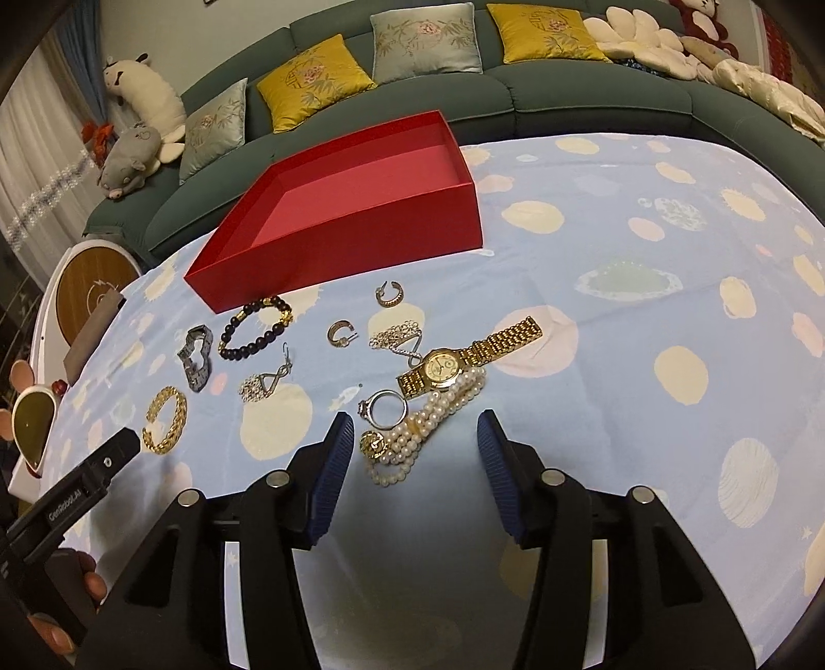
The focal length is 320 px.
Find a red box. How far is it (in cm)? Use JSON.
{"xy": [322, 201], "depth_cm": 33.3}
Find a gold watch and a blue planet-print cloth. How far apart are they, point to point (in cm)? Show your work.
Gold watch: pixel (439, 368), depth ≈ 15.8 cm
Blue planet-print cloth: pixel (665, 268), depth ≈ 15.4 cm
Offset in the image plane ≈ 16.1 cm
Depth offset = 15.8 - 15.4 = 0.4 cm
Straight-line distance = √(offset in the image plane² + depth offset²) = √(16.1² + 0.4²) = 16.1 cm
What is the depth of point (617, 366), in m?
0.130
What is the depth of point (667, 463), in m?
0.095
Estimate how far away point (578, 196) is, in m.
0.220
